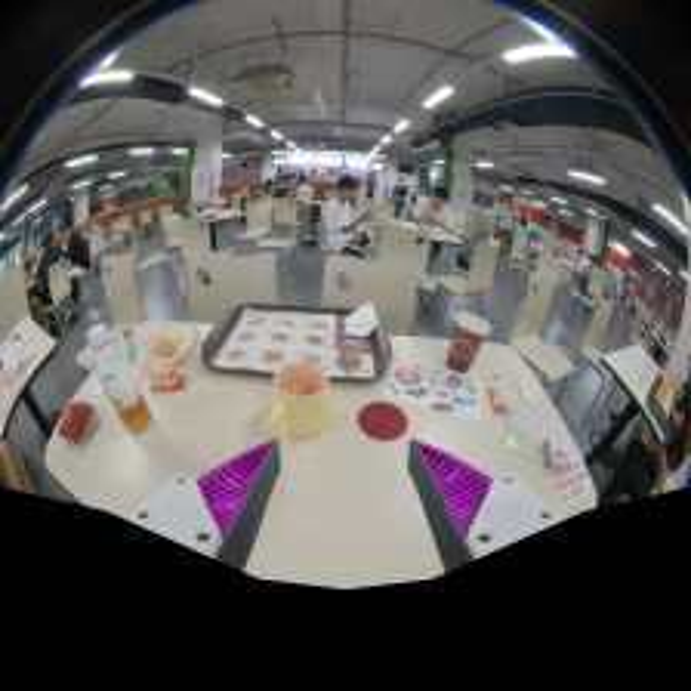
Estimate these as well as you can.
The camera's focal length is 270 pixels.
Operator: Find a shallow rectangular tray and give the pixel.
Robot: (279, 343)
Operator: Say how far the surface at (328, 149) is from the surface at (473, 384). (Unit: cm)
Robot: 809.3cm
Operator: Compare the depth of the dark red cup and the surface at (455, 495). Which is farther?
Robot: the dark red cup
